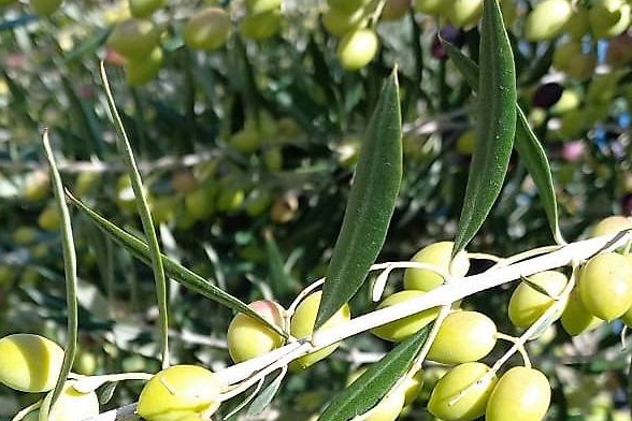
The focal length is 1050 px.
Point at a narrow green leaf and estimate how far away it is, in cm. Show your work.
Position in the image: (146, 221)
Edges: (102, 64), (168, 364)
Size in pixels = √((168 - 102)² + (364 - 64)²) = 307 px
Actual size ≈ 6.3 cm
Distance = focal length · actual size / size in pixels = 1050 · 6.3 / 307 = 21.5 cm
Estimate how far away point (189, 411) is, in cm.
21.3
